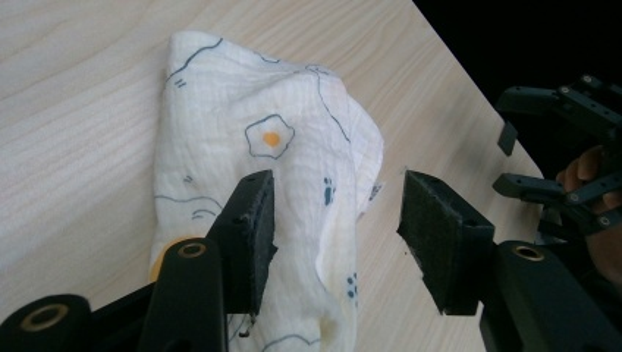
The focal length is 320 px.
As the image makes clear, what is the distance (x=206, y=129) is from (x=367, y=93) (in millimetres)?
155

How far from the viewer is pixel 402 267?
0.233 metres

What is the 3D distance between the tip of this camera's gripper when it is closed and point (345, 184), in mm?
73

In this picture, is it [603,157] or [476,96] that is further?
[476,96]

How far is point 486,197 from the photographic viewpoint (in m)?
0.312

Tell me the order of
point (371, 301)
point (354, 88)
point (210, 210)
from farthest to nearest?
point (354, 88), point (371, 301), point (210, 210)

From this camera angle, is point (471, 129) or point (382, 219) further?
point (471, 129)

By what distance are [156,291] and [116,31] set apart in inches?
7.05

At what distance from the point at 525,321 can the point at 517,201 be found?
33.9cm

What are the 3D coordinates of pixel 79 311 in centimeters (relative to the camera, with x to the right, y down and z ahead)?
(-3.9, 2.3, 5.3)

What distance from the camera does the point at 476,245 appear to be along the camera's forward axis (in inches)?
2.72

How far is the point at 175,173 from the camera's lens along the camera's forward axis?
0.520ft

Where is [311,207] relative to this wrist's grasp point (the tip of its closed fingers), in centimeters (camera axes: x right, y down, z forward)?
(-0.9, 0.7, 3.7)

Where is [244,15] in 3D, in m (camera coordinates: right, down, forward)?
(-0.048, -0.116, 0.228)

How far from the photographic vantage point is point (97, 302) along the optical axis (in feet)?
0.460

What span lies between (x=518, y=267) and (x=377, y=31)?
288mm

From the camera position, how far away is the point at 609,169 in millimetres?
238

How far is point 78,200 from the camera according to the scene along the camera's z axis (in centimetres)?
14.7

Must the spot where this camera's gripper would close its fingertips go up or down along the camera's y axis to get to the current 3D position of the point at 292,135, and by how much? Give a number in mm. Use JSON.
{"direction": "up", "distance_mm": 29}

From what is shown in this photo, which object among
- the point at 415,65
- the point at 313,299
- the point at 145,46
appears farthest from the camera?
the point at 415,65

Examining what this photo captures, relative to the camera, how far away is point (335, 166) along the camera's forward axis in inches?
7.08

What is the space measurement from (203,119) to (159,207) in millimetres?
49

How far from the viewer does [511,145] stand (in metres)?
0.358

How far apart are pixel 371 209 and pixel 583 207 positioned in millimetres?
150

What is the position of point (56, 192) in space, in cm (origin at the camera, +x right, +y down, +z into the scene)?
(-11.6, 0.8, 14.4)

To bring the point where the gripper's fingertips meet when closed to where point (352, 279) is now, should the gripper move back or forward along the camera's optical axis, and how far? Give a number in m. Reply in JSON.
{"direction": "forward", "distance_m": 0.057}

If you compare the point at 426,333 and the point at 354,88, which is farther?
the point at 354,88
